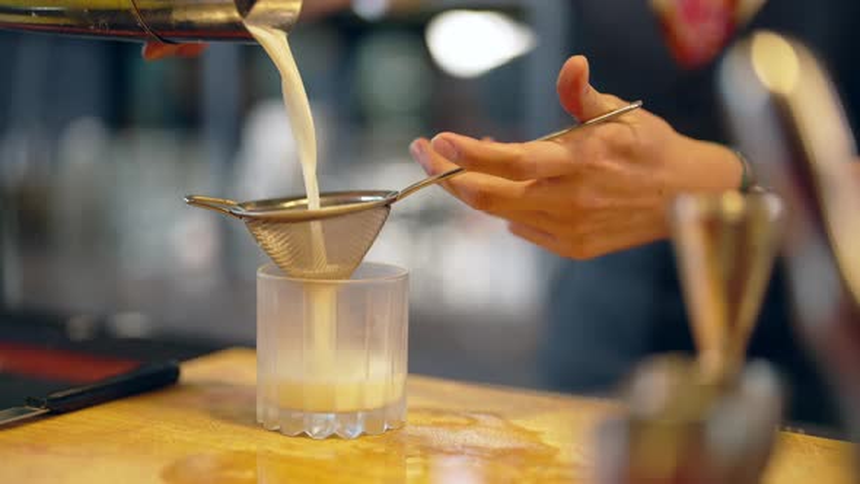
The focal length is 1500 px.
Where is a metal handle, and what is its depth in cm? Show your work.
Position in the image: (542, 139)
Endpoints: (394, 200), (642, 104)
Size in the image = sqrt((642 - 394)**2 + (200 - 104)**2) = 266 px
Real size ~ 14.2 cm
Distance = focal length * real size / size in the image = 1500 * 14.2 / 266 = 80.1 cm
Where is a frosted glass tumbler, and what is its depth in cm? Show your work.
Position in the image: (331, 352)
Endpoints: (314, 438), (363, 263)
Size in the image = sqrt((363 - 314)**2 + (438 - 263)**2) = 182 px
Real size ~ 9.2 cm
Distance = focal length * real size / size in the image = 1500 * 9.2 / 182 = 75.8 cm
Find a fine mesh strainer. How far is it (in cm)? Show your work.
Position in the image: (330, 223)
Endpoints: (185, 201), (640, 105)
Size in the image = sqrt((640 - 185)**2 + (201 - 105)**2) = 465 px
Real size ~ 23.8 cm
Distance = focal length * real size / size in the image = 1500 * 23.8 / 465 = 76.8 cm
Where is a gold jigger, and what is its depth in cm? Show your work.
Position in the image: (725, 270)
Endpoints: (717, 381), (729, 193)
Size in the image = sqrt((729 - 717)**2 + (381 - 193)**2) = 188 px
Real size ~ 7.0 cm
Distance = focal length * real size / size in the image = 1500 * 7.0 / 188 = 55.9 cm
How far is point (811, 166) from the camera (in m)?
0.55
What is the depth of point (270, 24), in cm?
78.1
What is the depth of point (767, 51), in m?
0.58
